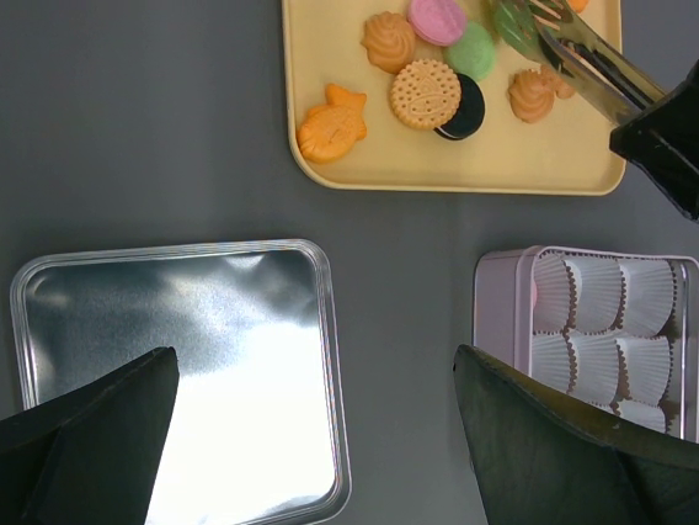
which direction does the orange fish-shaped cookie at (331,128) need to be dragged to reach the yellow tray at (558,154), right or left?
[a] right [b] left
a

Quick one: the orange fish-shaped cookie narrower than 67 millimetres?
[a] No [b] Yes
b

